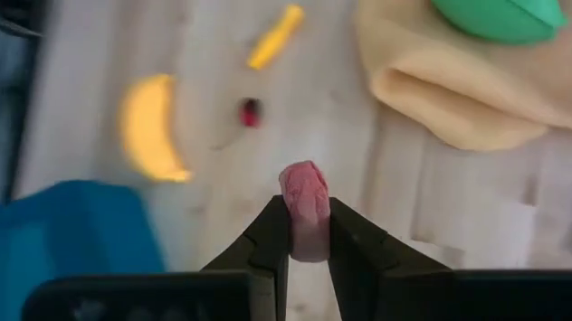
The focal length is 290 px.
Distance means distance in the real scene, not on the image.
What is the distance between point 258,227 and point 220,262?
19mm

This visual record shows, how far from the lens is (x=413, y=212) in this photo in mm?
238

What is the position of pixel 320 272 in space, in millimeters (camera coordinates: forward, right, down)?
(245, 29, 93)

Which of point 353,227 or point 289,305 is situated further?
point 289,305

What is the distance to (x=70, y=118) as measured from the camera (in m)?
0.276

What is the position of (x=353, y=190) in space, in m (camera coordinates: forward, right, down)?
(0.244, 0.056, 0.025)

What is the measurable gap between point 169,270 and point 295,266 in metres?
0.112

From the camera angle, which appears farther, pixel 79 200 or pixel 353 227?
pixel 79 200

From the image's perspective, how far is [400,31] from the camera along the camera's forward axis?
0.703ft

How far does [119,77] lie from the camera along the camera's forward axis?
0.272m

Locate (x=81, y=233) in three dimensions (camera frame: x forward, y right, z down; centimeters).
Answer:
(26.9, -18.9, 6.8)

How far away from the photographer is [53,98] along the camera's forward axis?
27.9 centimetres

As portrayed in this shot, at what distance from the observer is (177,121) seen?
26.4cm

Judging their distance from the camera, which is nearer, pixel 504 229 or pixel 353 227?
pixel 353 227

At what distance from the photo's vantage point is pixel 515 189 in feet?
0.755

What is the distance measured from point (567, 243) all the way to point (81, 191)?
36.1 centimetres

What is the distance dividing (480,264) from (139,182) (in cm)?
29.4

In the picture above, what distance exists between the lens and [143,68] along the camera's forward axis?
0.270m

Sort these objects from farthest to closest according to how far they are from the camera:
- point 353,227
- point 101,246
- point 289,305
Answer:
1. point 289,305
2. point 101,246
3. point 353,227

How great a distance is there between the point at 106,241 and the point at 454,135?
0.872ft

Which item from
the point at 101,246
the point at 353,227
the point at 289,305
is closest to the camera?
the point at 353,227

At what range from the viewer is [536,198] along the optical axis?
0.748ft

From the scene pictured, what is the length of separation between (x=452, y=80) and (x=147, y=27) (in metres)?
0.262
